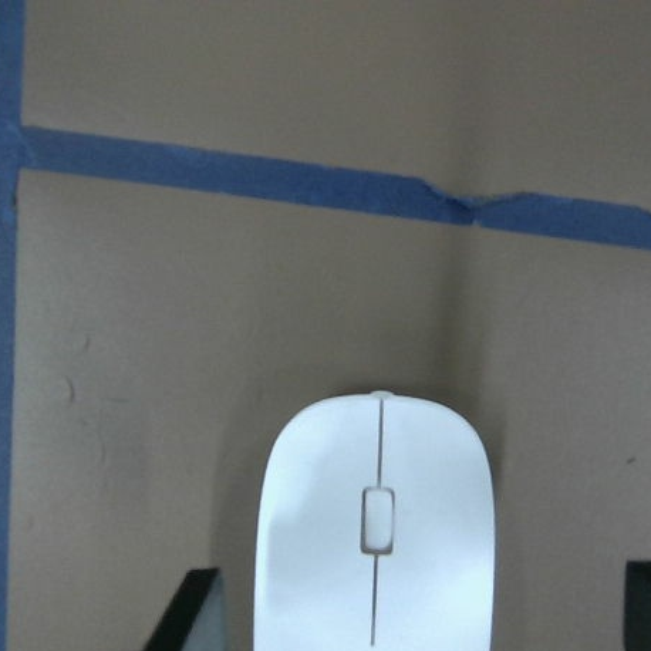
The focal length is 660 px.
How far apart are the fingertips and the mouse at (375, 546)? 1.3 centimetres
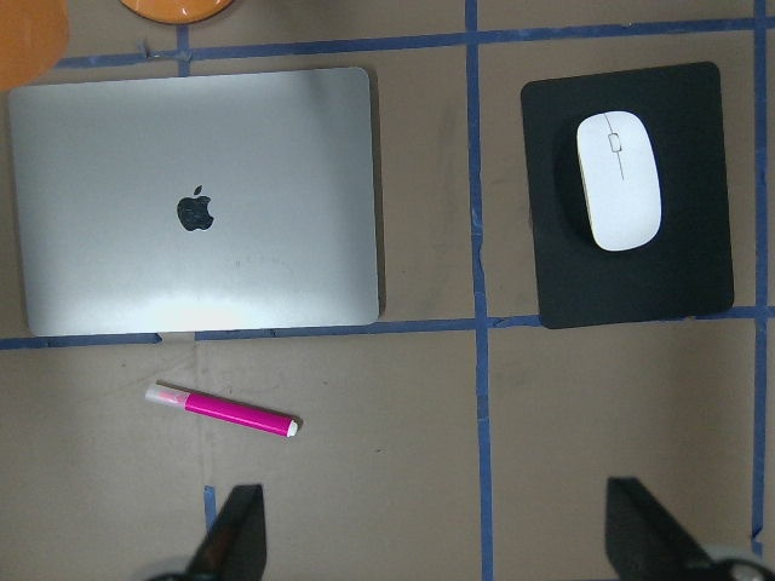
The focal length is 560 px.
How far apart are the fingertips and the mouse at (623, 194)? 36.4 centimetres
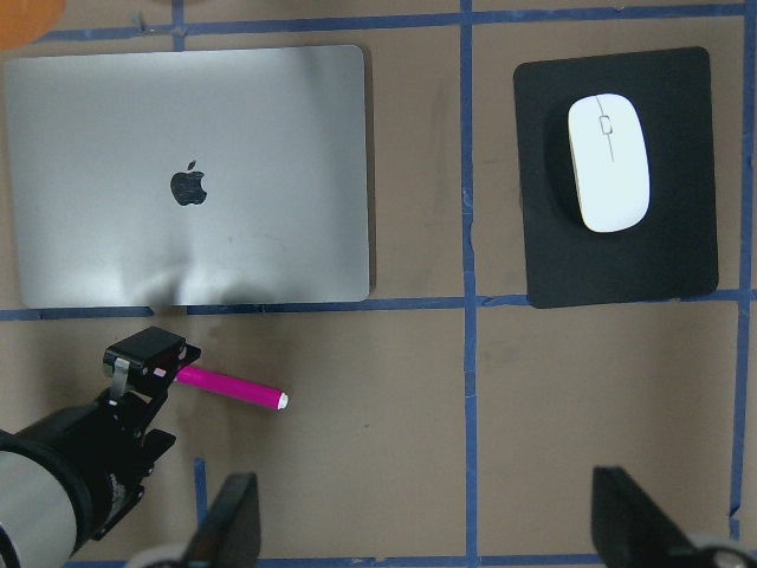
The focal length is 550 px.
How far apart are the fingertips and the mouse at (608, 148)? 37.1 centimetres
